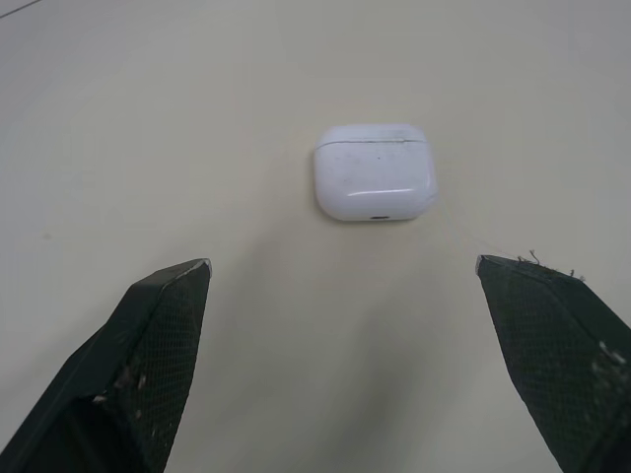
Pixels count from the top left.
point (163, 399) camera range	68 millimeters
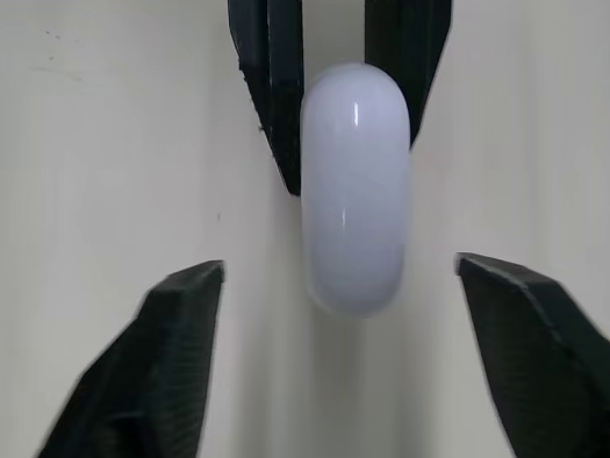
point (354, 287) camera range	89 millimeters
